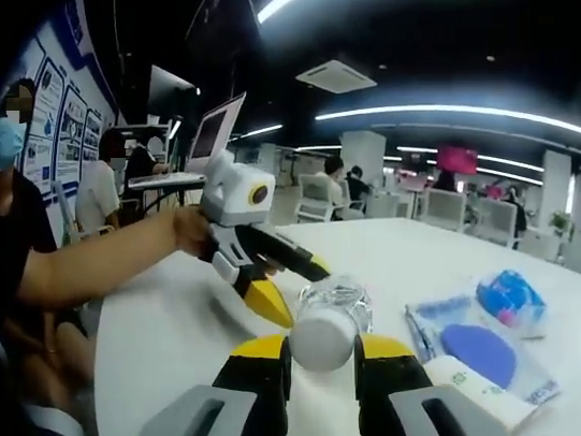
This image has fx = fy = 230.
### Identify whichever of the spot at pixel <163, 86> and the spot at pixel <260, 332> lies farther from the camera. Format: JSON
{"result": "spot at pixel <163, 86>"}

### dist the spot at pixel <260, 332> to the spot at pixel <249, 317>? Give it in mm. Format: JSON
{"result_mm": 30}

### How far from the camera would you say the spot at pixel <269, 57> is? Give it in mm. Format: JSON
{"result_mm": 2706}

